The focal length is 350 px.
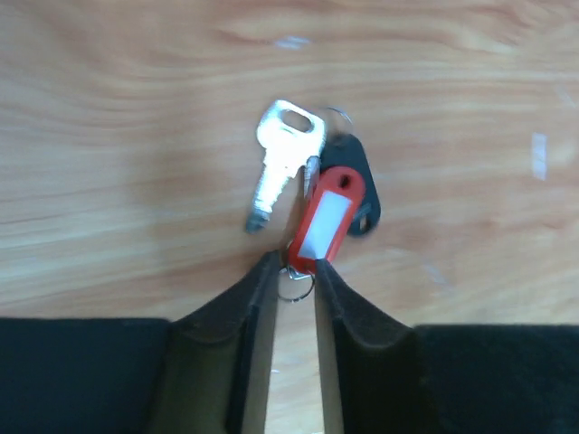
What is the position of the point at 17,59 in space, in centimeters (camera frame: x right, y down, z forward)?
(-8.3, -4.8, 10.4)

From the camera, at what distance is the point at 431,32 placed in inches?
5.98

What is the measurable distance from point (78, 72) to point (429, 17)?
5.43 inches

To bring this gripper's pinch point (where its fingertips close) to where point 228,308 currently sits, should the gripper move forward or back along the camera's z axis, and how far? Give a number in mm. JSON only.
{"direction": "back", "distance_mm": 57}

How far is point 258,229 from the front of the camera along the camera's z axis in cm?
14.5

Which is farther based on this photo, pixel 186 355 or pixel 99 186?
pixel 99 186

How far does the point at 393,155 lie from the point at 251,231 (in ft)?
0.24

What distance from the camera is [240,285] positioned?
0.11 m

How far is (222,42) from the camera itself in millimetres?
123

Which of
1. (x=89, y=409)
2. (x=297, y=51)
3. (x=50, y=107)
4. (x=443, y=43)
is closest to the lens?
(x=89, y=409)

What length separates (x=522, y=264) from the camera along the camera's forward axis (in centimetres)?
21.6

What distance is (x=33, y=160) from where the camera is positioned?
0.366 ft

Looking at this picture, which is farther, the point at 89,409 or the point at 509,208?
the point at 509,208

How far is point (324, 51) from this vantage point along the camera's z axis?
0.14 metres

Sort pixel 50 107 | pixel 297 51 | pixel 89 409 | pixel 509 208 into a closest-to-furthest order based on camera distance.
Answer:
pixel 89 409, pixel 50 107, pixel 297 51, pixel 509 208

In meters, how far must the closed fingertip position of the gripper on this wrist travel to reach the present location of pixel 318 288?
0.02

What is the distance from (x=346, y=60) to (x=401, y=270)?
0.341 ft

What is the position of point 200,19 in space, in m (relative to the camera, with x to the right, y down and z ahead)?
(-0.032, -0.068, 0.119)

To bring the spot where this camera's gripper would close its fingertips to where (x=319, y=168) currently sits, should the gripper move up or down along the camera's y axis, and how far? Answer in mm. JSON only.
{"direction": "up", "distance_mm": 40}

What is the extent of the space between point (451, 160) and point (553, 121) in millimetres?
73

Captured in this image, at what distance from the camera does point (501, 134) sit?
0.597ft

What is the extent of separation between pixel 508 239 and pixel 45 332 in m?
0.23

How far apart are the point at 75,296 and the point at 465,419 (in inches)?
5.23

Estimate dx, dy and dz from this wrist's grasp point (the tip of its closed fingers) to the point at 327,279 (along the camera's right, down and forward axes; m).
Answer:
(0.012, 0.002, -0.028)

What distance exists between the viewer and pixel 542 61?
0.589ft

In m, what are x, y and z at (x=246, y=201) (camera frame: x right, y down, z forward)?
(-0.019, -0.008, 0.141)

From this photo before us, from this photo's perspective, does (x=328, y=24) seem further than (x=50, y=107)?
Yes
